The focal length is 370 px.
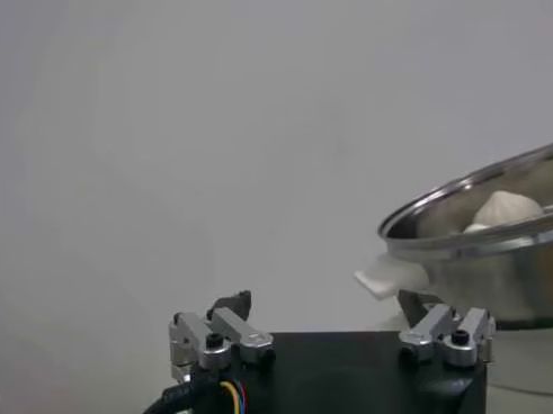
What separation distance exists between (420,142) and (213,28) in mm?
414

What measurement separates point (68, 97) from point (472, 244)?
63.8 cm

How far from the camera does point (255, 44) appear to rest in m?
0.645

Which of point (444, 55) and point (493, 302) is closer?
point (493, 302)

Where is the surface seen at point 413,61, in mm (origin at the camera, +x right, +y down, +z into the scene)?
(249, -263, 656)

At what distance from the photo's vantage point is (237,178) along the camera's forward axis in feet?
2.134

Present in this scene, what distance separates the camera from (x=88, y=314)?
64.5 centimetres

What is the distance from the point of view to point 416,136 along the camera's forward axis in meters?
0.663

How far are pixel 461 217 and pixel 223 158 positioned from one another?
389 millimetres

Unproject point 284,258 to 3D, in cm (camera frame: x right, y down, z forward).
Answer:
(1.5, 9.1, 66.2)

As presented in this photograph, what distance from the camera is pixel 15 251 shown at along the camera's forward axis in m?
0.632

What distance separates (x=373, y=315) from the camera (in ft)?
2.221

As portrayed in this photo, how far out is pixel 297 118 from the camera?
0.652 m

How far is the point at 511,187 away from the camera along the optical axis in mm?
440

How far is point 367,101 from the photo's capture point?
0.657 meters

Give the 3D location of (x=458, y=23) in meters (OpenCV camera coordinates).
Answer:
(0.333, -0.335, 0.655)

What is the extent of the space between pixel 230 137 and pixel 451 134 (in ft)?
1.316

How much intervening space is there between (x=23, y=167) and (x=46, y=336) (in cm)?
28.3

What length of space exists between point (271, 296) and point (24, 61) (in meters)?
0.555

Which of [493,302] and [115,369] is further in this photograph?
[115,369]
